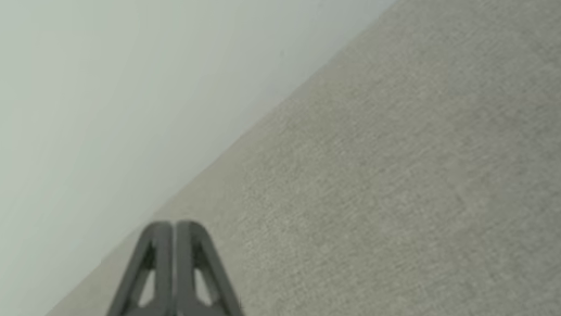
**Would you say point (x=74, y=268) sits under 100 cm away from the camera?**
Yes.

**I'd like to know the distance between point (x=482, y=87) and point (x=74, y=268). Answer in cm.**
68.1 cm.

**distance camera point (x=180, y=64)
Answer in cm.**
63.5 cm.

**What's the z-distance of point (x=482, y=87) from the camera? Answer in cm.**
29.7 cm.

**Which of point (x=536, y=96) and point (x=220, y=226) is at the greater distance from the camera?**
Point (x=220, y=226).

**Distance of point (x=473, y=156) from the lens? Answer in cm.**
27.0 cm.

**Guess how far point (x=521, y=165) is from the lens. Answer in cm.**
25.0 cm.

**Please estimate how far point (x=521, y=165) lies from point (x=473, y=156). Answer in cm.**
2.4 cm.

